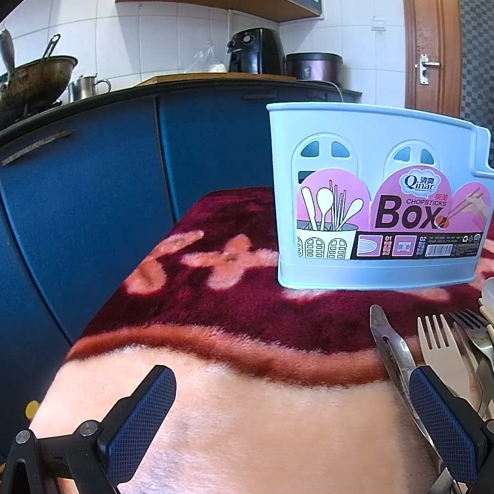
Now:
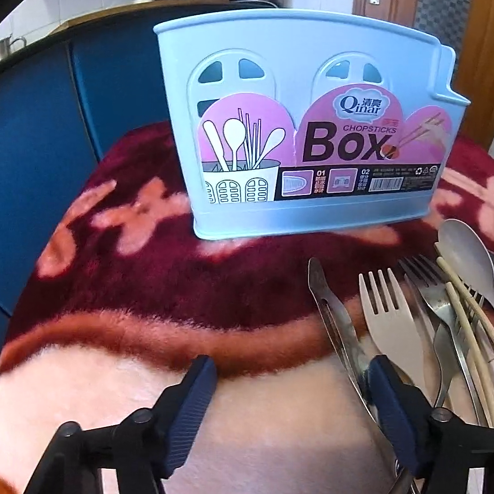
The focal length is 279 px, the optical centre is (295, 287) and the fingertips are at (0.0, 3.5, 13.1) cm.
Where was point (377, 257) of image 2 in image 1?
[432, 310]
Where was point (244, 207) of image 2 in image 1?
[325, 263]
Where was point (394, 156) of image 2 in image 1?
[445, 226]
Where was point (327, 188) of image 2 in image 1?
[392, 252]
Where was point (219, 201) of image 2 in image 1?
[305, 255]
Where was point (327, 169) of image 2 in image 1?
[393, 235]
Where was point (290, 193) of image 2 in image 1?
[363, 254]
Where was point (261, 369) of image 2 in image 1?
[336, 383]
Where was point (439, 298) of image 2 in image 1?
[482, 337]
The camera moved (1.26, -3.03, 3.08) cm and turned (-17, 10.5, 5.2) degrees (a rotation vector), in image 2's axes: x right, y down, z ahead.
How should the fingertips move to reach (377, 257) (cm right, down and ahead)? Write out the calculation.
In image 1: (432, 310)
Lens distortion: large, but it has little effect on this depth
Without the rotation = (432, 310) rotated by (17, -10.5, -5.2) degrees = (373, 218)
Parallax in y = 218 − 257 = -39 px
Pixels from centre = 218 − 287 = -69 px
Depth = (focal length × move down − pixels from centre × move ahead) ÷ parallax = (279 × (-3.03) − (-69) × 3.08) ÷ (-39) = (-845.37 − (-212.52)) ÷ (-39) = -632.85 ÷ (-39) = 16.2 cm
Right of the camera ≈ 5.0 cm
Down from the camera ≈ -1.8 cm
Offset = (right, down, depth) − fingertips = (5.0, -1.8, 16.2) − (0.0, 3.5, 13.1) = (5.0, -5.3, 3.1) cm
Is that point where the fingertips would close? no
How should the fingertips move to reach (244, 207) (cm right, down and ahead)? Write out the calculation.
In image 1: (325, 263)
Lens distortion: too large to triangulate
Estimated depth ≈ 16.7 cm
Right of the camera ≈ -3.1 cm
Down from the camera ≈ -5.0 cm
Offset = (right, down, depth) − fingertips = (-3.1, -5.0, 16.7) − (0.0, 3.5, 13.1) = (-3.1, -8.5, 3.6) cm
Is that point where the fingertips would close? no
